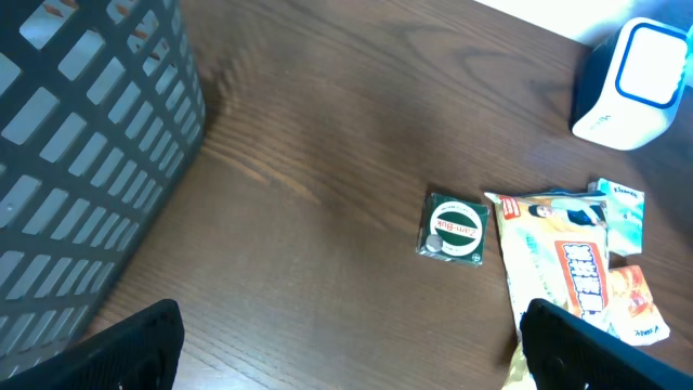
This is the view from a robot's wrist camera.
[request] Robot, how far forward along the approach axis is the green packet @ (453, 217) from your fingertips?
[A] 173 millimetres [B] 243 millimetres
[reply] B
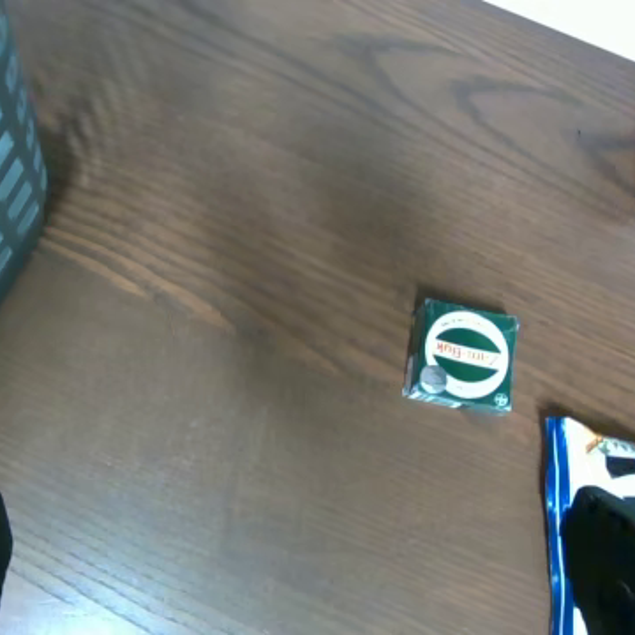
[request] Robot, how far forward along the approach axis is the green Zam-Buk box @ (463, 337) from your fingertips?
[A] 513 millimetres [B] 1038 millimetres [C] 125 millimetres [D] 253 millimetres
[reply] D
